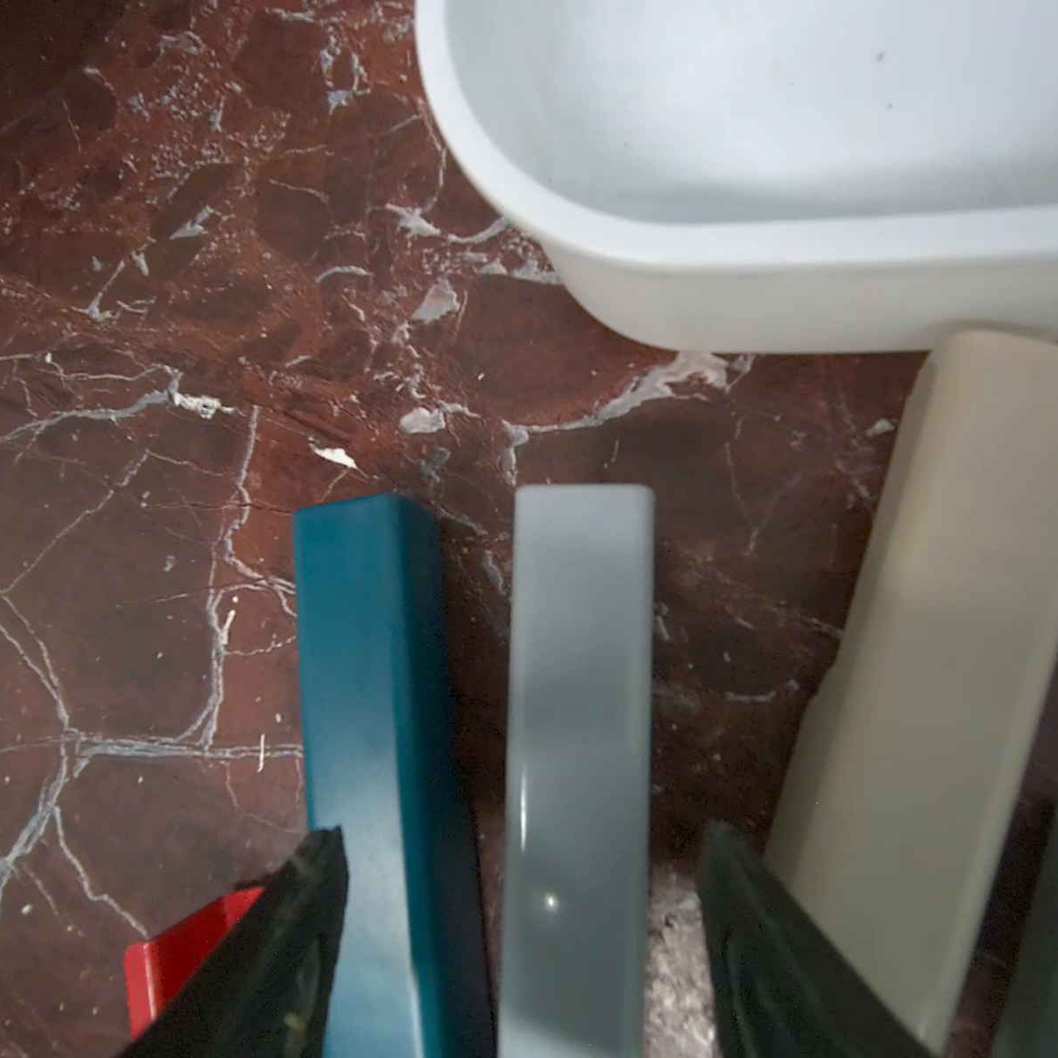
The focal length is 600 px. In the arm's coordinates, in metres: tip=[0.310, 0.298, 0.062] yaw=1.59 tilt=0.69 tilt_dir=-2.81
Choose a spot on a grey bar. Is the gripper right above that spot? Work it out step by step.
Grey bar: pixel (579, 715)
Spot straight below the gripper: (542, 833)
Gap right in the image ~ 0.007 m
Gap up in the image ~ 0.020 m
Image right, in the arm's axes = (cos(yaw), sin(yaw)) = (cos(1.59), sin(1.59)) = (-0.019, 1.000)
Image up, in the arm's axes = (-sin(yaw), cos(yaw)) = (-1.000, -0.019)
Move = gap right * image right + gap up * image up = 0.007 * (-0.019, 1.000) + 0.020 * (-1.000, -0.019) = (-0.020, 0.007) m
Target = tip + move = (0.310, 0.298) + (-0.020, 0.007) = (0.290, 0.305) m
Length of the move = sqrt((-0.020)**2 + 0.007**2) = 0.021 m
Lined up (within 0.02 m)? 0.021 >= 0.02, so no
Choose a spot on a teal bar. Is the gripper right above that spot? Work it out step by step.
Teal bar: pixel (372, 686)
Spot straight below the gripper: (542, 833)
Gap right in the image ~ -0.036 m
Gap up in the image ~ 0.024 m
Image right, in the arm's axes = (cos(yaw), sin(yaw)) = (cos(1.59), sin(1.59)) = (-0.019, 1.000)
Image up, in the arm's axes = (-sin(yaw), cos(yaw)) = (-1.000, -0.019)
Move = gap right * image right + gap up * image up = -0.036 * (-0.019, 1.000) + 0.024 * (-1.000, -0.019) = (-0.023, -0.036) m
Target = tip + move = (0.310, 0.298) + (-0.023, -0.036) = (0.287, 0.262) m
Length of the move = sqrt((-0.023)**2 + (-0.036)**2) = 0.043 m
Lined up (within 0.02 m)? 0.043 >= 0.02, so no
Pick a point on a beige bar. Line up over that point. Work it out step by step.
Beige bar: pixel (970, 642)
Spot straight below the gripper: (542, 833)
Gap right in the image ~ 0.072 m
Gap up in the image ~ 0.033 m
Image right, in the arm's axes = (cos(yaw), sin(yaw)) = (cos(1.59), sin(1.59)) = (-0.019, 1.000)
Image up, in the arm's axes = (-sin(yaw), cos(yaw)) = (-1.000, -0.019)
Move = gap right * image right + gap up * image up = 0.072 * (-0.019, 1.000) + 0.033 * (-1.000, -0.019) = (-0.034, 0.071) m
Target = tip + move = (0.310, 0.298) + (-0.034, 0.071) = (0.276, 0.369) m
Length of the move = sqrt((-0.034)**2 + 0.071**2) = 0.079 m
Lined up to begin with (within 0.02 m)? 0.079 >= 0.02, so no
